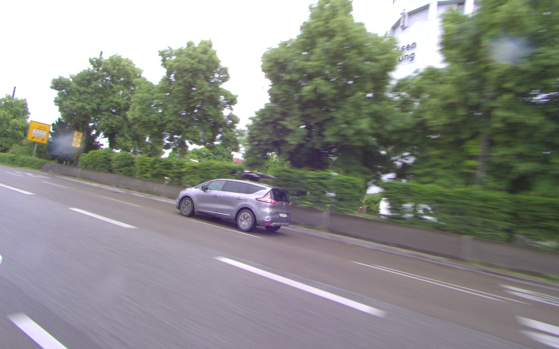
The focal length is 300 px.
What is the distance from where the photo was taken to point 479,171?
11.4 metres

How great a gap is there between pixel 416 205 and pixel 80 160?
25.1m

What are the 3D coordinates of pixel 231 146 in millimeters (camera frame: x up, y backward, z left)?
(1933, -21573, 3474)

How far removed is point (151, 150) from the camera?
28.4m

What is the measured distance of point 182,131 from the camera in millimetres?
20173

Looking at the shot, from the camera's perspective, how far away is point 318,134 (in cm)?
1530

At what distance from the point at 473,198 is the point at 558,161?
2709 millimetres

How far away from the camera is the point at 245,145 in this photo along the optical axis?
17.3 metres

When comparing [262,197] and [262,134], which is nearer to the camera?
[262,197]

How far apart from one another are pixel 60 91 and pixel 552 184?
98.5ft

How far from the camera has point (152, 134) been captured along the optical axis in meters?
19.9

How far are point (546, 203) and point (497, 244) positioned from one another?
201 cm

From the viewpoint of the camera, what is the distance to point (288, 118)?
15239 millimetres

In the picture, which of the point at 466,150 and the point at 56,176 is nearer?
the point at 466,150

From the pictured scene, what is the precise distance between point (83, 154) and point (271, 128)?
17245mm

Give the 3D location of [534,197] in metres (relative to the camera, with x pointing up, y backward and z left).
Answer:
(-0.74, -9.81, -8.46)

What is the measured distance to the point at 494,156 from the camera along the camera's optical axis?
10734 mm

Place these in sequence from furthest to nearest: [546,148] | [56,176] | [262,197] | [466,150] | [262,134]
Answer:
[56,176] > [262,134] > [466,150] > [546,148] > [262,197]

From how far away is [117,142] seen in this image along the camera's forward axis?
2447 cm

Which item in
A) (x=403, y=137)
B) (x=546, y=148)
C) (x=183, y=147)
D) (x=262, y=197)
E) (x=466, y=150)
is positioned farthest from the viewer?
(x=183, y=147)

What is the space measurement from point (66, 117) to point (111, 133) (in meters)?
3.96

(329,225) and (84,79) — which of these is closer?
(329,225)

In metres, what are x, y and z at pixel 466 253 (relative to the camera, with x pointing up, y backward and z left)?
(-2.54, -9.81, -6.24)
